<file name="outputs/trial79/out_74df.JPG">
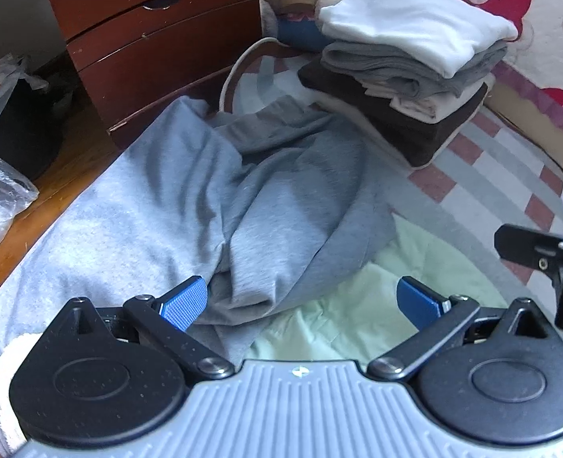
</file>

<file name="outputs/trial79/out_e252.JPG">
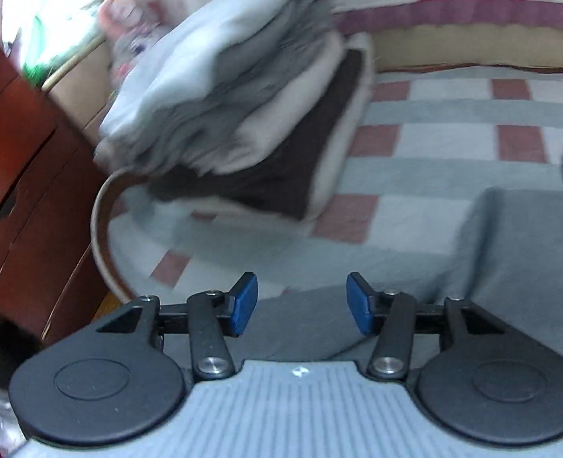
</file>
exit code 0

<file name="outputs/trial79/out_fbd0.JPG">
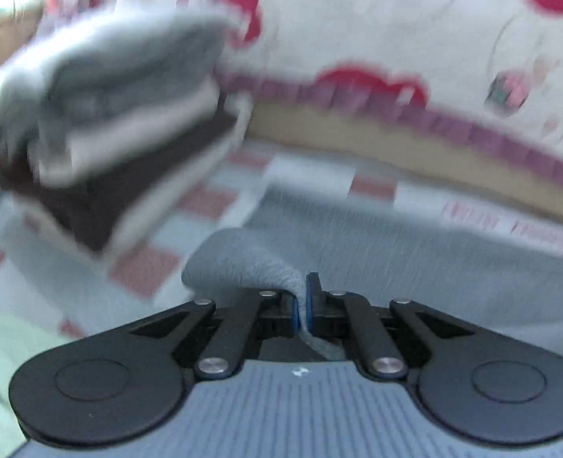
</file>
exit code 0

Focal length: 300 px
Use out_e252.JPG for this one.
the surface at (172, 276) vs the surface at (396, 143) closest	The surface at (396, 143).
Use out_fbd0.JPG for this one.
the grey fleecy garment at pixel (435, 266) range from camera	30.0 cm.
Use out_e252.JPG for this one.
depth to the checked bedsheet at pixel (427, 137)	32.1 cm.
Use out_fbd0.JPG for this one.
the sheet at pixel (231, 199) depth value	40.1 cm.
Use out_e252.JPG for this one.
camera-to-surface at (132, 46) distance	53.1 cm.
